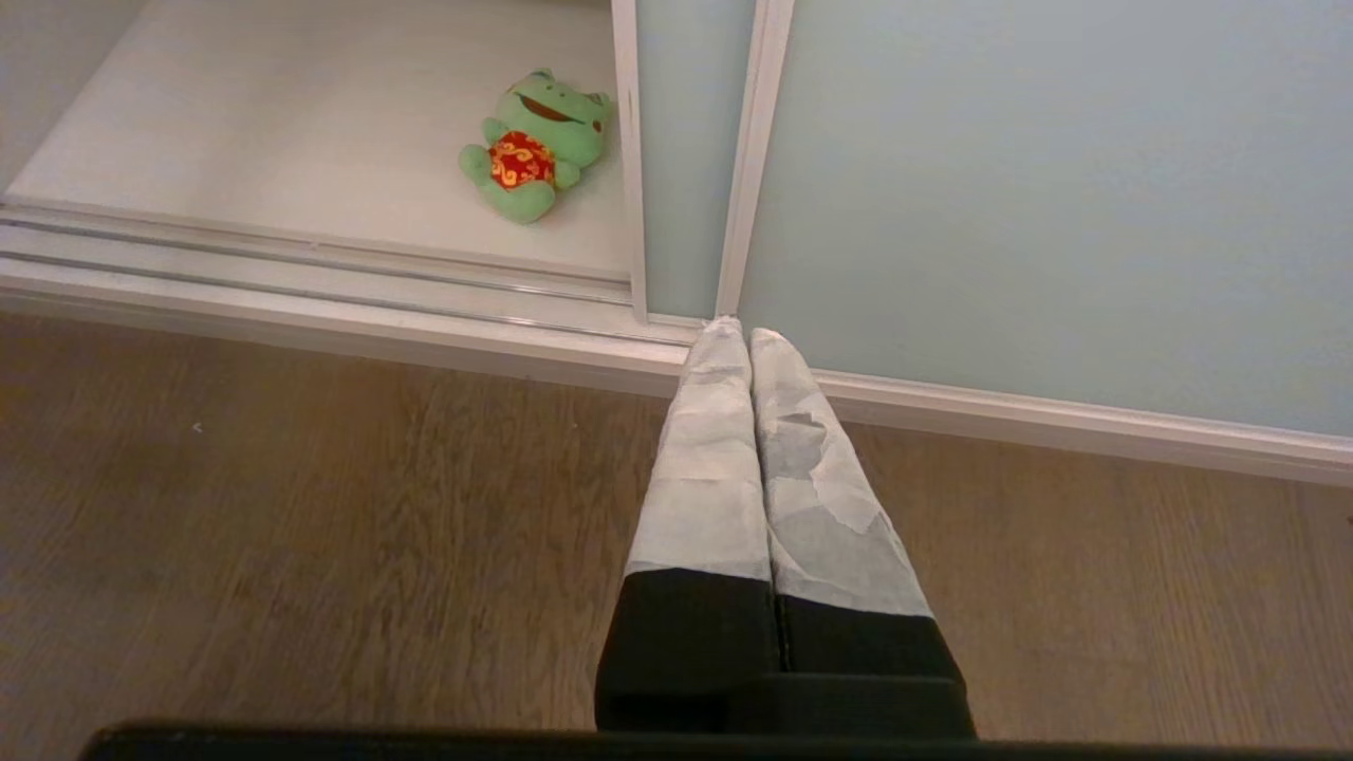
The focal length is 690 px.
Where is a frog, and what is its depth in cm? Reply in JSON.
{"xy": [547, 123], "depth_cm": 73.0}
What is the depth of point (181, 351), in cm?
76.9
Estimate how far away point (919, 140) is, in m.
0.42
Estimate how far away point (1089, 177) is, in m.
0.44
